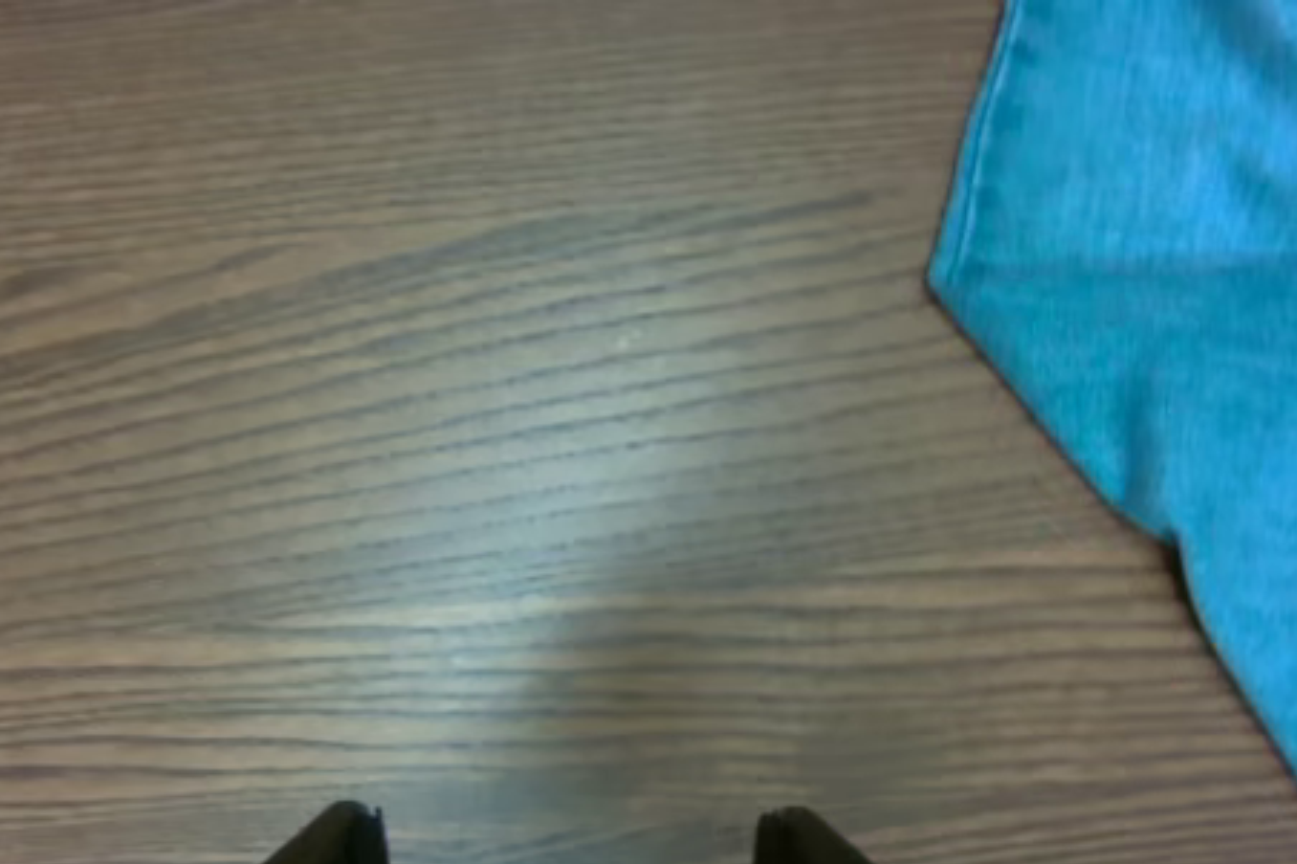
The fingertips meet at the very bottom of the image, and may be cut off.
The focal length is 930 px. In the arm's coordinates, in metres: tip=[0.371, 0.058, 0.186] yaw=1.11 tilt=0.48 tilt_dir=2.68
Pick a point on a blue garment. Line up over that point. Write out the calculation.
Blue garment: pixel (1152, 288)
Where the gripper would land: (564, 656)
Offset right in the picture ≈ 0.176 m
Offset up in the picture ≈ 0.113 m
Picture right, in the arm's axes = (cos(yaw), sin(yaw)) = (cos(1.11), sin(1.11)) = (0.445, 0.896)
Picture up, in the arm's axes = (-sin(yaw), cos(yaw)) = (-0.896, 0.445)
Move = offset right × picture right + offset up × picture up = 0.176 × (0.445, 0.896) + 0.113 × (-0.896, 0.445) = (-0.023, 0.208) m
New position = tip + move = (0.371, 0.058) + (-0.023, 0.208) = (0.348, 0.266) m
Length of the move = √((-0.023)² + 0.208²) = 0.209 m
Lined up already (within 0.02 m)? 0.209 ≥ 0.02, so no
